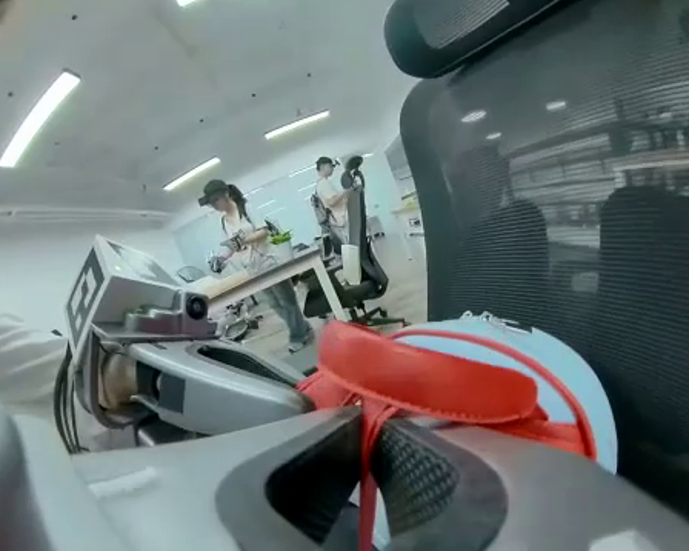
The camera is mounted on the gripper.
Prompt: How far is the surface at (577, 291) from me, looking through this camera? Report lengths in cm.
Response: About 15.6 cm.

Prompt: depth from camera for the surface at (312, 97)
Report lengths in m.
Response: Its depth is about 4.137 m.

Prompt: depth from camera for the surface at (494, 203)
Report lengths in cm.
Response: Approximately 23.4 cm.

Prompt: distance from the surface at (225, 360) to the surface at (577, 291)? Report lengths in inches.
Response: Approximately 12.3 in.

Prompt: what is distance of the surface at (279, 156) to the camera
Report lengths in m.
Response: Roughly 4.855 m.

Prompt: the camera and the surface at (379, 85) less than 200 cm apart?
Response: No

